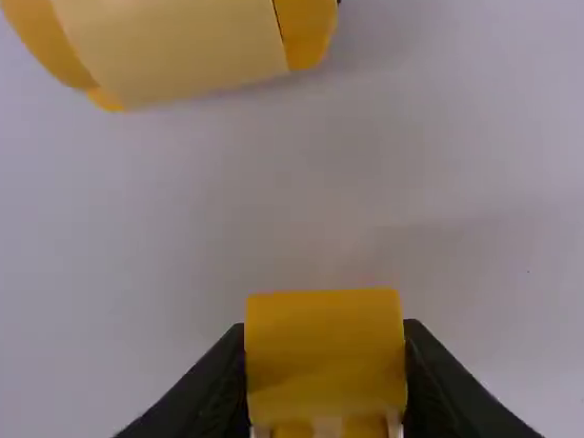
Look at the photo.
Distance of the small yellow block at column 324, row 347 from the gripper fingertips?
About 1.4 centimeters

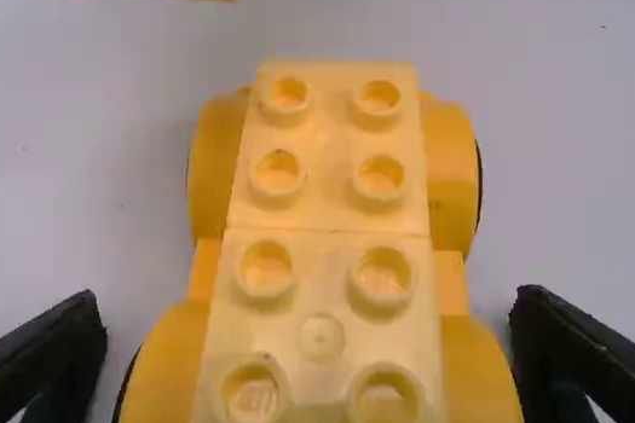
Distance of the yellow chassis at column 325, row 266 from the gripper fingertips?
About 3.2 centimeters

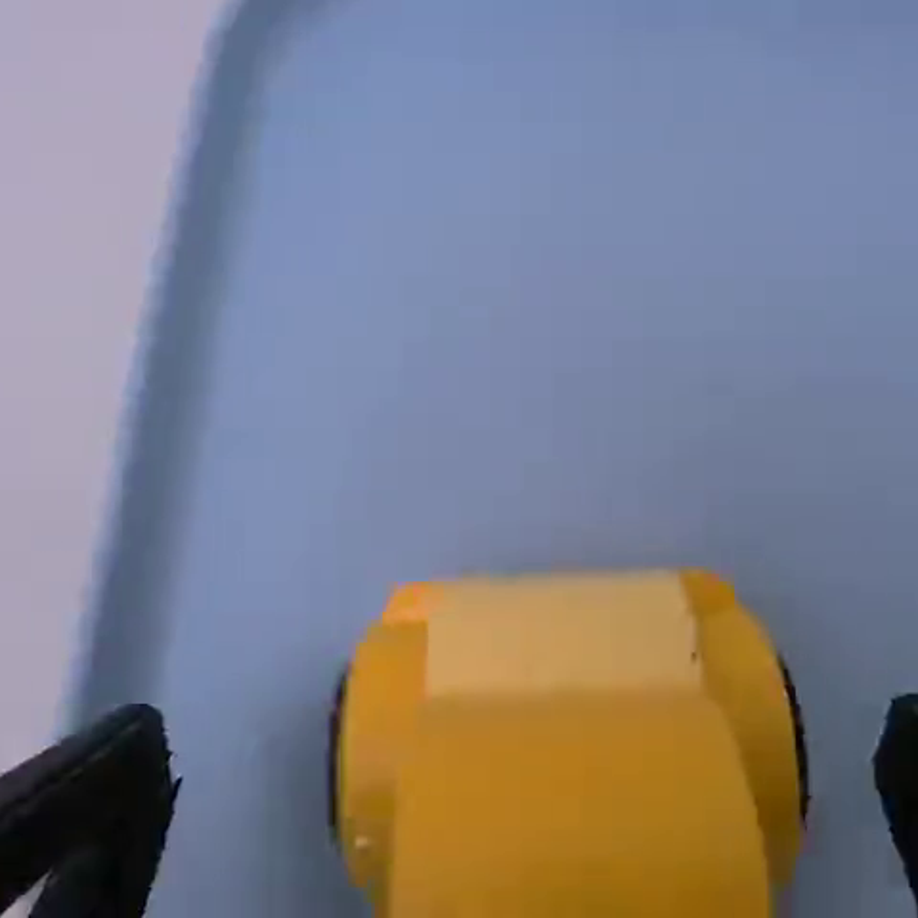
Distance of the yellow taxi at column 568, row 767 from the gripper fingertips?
About 2.1 centimeters

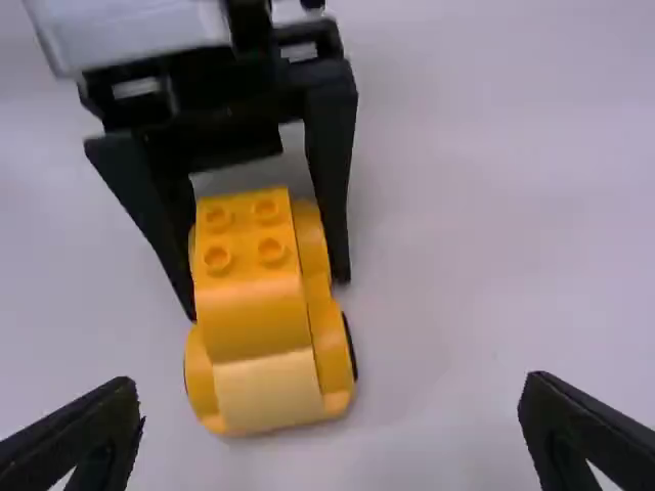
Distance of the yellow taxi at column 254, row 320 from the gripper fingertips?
About 3.9 centimeters

